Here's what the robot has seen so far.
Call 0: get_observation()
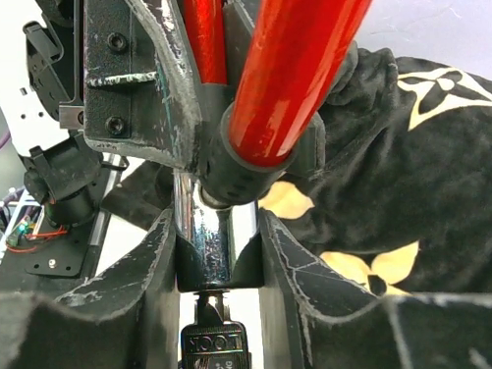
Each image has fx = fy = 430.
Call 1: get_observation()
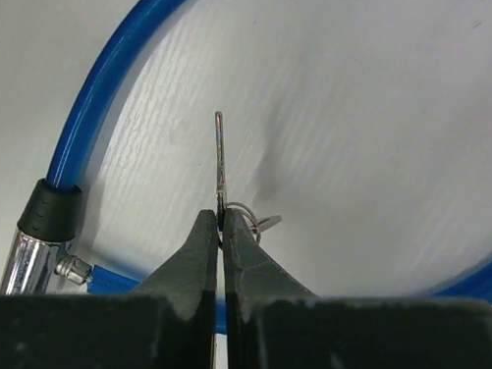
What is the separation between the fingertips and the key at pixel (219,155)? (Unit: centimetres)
3.6
